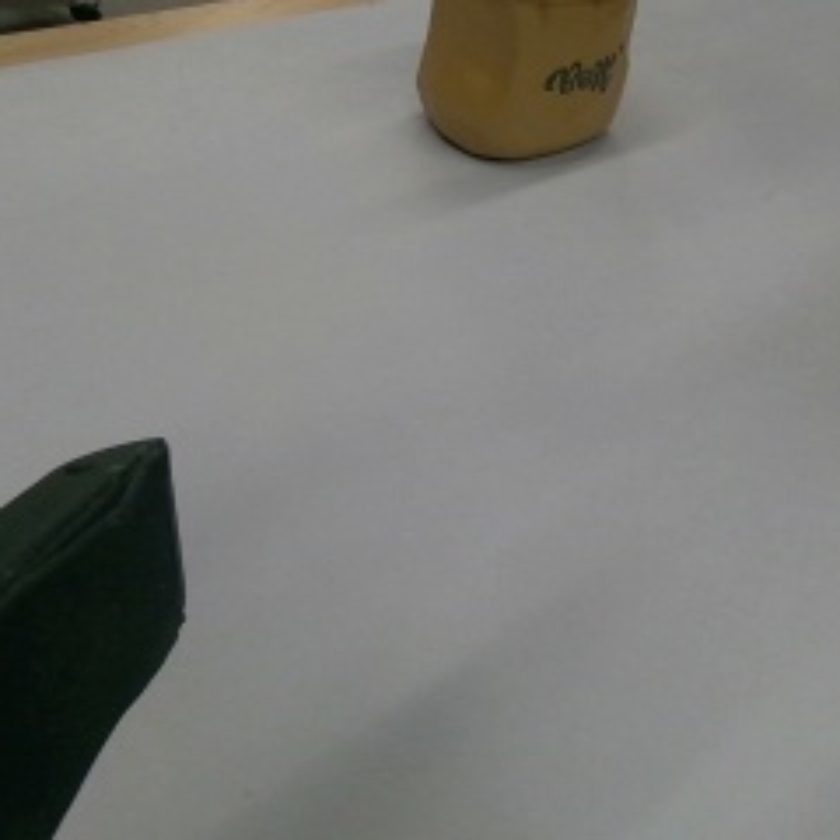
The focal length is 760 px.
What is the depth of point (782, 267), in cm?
26.7
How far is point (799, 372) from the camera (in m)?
0.229
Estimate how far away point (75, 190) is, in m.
0.269
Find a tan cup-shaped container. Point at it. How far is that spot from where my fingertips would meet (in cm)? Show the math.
Where the fingertips would meet: at (524, 470), depth ≈ 11.4 cm
Tan cup-shaped container: at (523, 71), depth ≈ 27.5 cm
Forward = object depth − fingertip depth = 27.5 − 11.4 = 16.1 cm
Right of the fingertips ≈ 1.3 cm
Down from the fingertips ≈ -13.4 cm
Distance = √(forward² + right² + down²) = √(16.1² + 1.3² + (-13.4)²) = 21.0 cm
